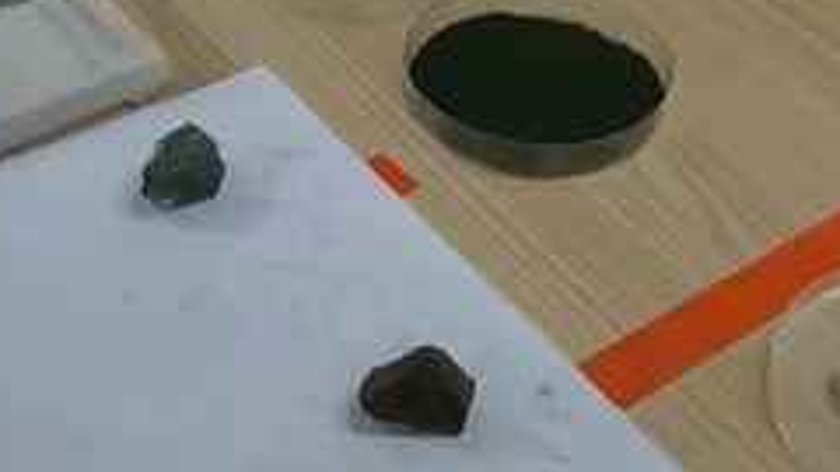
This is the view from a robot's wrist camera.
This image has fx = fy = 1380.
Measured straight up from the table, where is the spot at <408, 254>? 0.0 inches.
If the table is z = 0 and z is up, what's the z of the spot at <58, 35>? 0.6 inches.
